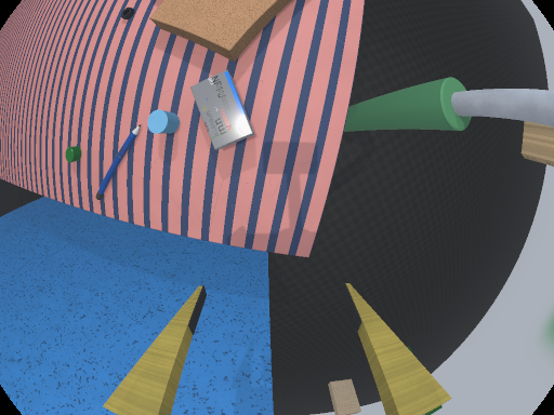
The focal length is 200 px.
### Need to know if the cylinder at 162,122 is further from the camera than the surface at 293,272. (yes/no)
no

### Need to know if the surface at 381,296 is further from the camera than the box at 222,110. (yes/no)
yes

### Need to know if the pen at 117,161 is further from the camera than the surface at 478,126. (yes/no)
no

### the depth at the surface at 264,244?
Somewhere near 28.2 cm.

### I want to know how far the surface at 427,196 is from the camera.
Its depth is about 113.4 cm.

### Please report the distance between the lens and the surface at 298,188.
It's roughly 25.9 cm from the lens.

